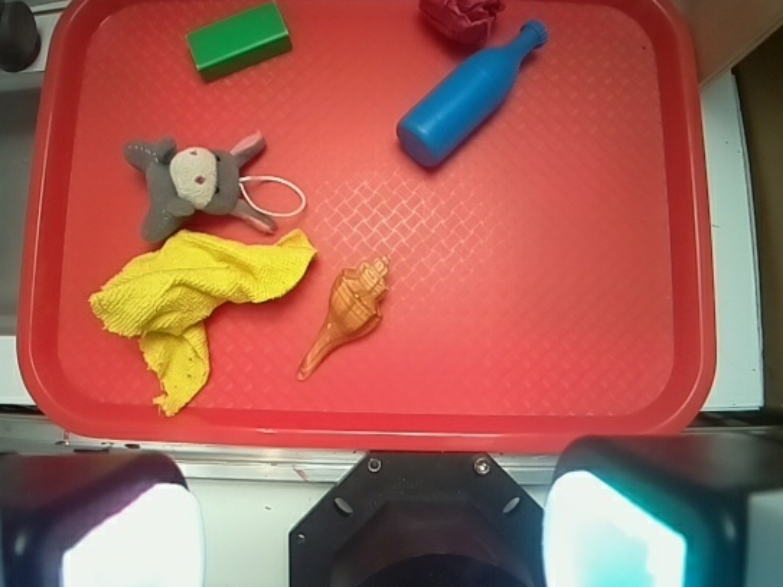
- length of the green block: 63 millimetres
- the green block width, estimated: 35 millimetres
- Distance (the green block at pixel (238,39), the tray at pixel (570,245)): 242 millimetres
